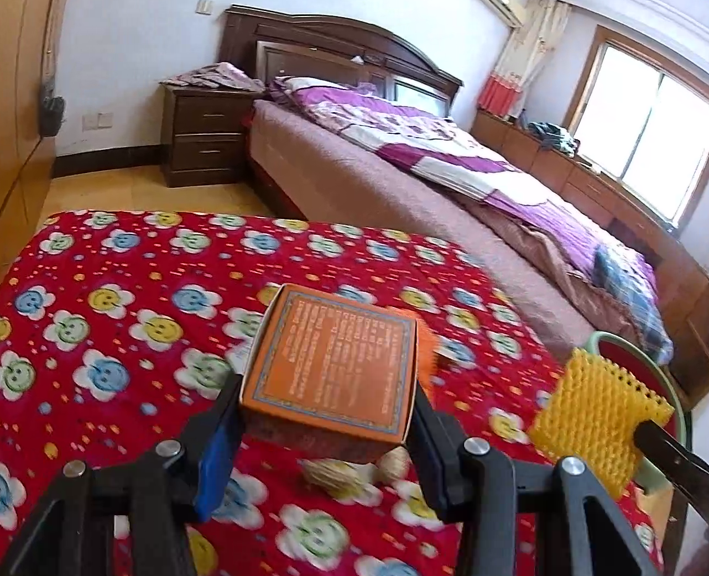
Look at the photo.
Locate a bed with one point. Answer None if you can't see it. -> (386, 194)
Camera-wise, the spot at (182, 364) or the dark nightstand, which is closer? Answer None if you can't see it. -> spot at (182, 364)
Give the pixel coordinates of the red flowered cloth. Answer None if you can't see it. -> (109, 371)
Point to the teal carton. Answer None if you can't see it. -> None
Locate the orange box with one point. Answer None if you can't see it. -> (331, 360)
